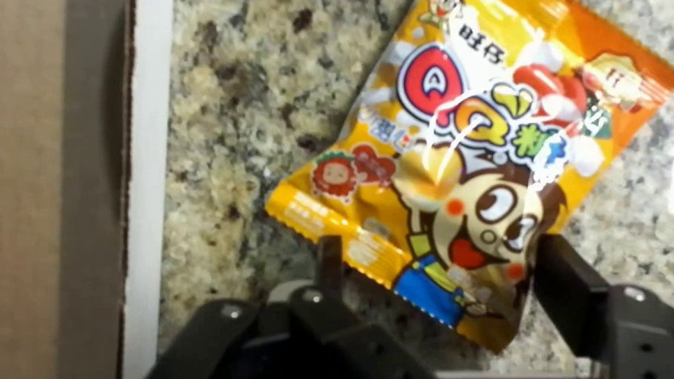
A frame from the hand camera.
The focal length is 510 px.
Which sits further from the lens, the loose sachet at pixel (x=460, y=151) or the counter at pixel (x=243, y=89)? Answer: counter
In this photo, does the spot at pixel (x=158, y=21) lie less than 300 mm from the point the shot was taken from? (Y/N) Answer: Y
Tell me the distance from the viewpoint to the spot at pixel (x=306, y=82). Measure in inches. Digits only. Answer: 7.0
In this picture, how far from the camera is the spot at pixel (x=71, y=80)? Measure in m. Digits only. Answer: 0.177
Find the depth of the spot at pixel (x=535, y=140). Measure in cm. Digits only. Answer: 14.7
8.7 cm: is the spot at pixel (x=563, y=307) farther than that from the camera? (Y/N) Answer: Y
